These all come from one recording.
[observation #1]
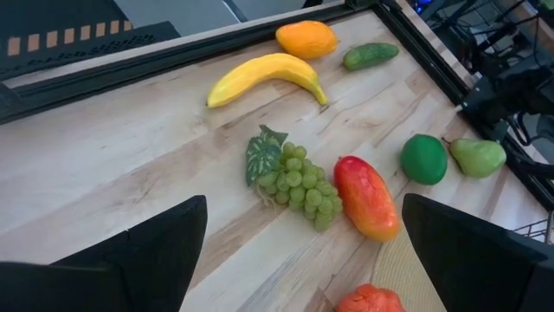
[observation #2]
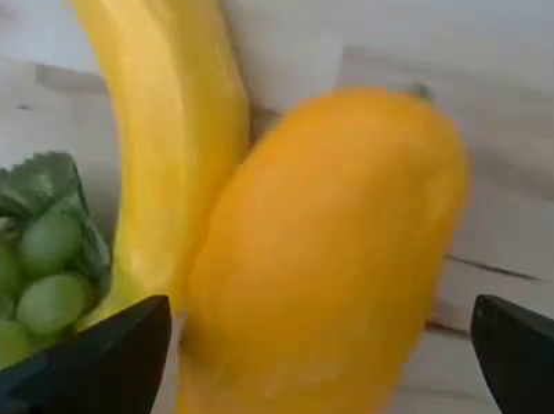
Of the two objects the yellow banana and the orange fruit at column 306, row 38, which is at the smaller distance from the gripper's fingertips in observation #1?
the yellow banana
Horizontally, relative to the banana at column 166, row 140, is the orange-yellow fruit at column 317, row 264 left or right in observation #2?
right
